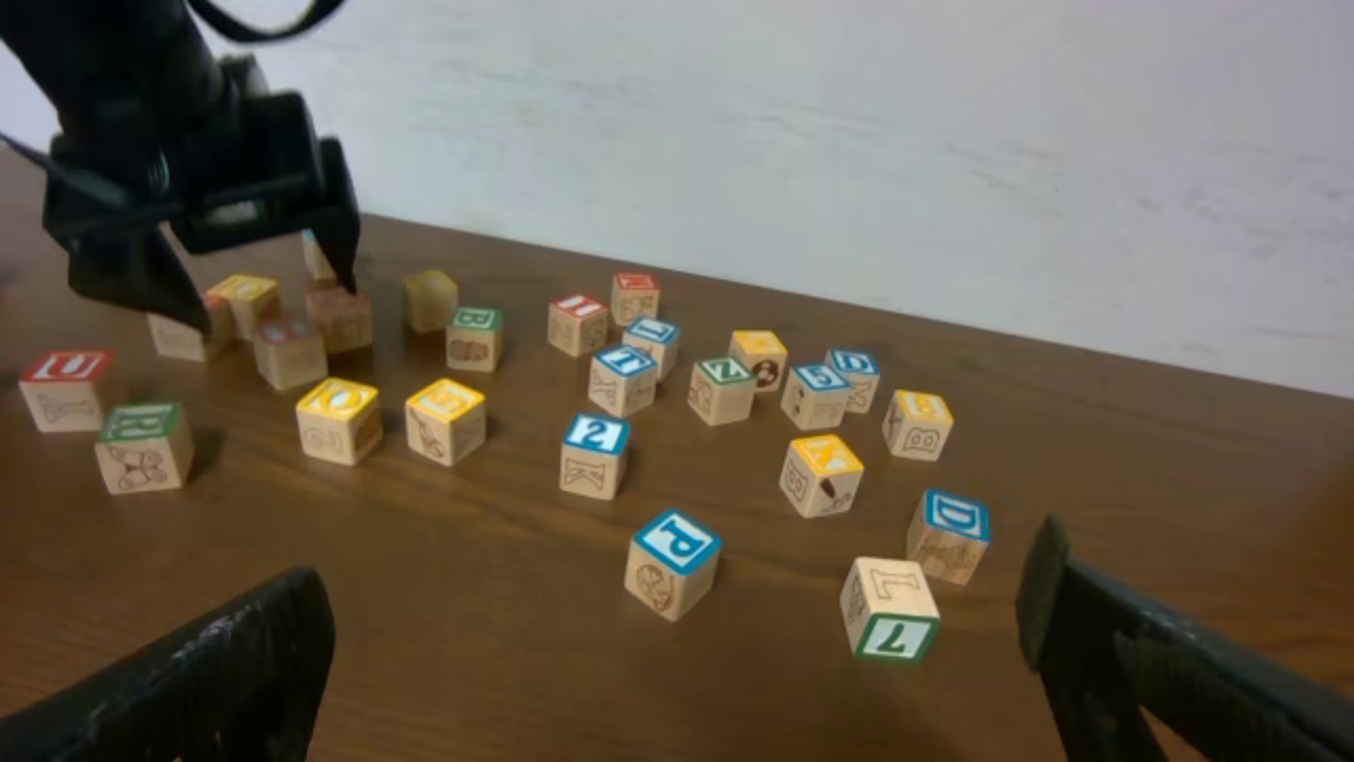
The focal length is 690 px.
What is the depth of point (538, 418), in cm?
41.1
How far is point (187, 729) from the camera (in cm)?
6.5
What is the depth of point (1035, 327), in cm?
61.3
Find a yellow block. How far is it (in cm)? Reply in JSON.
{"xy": [341, 398], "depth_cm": 34.9}
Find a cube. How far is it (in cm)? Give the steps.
Position in the image: (826, 468)
Endpoints: (783, 476), (862, 476)
Size in pixels = 862 - 783 = 79 px
True size ~ 4.1 cm
Distance = focal length * true size / size in pixels = 690 * 4.1 / 79 = 35.8 cm
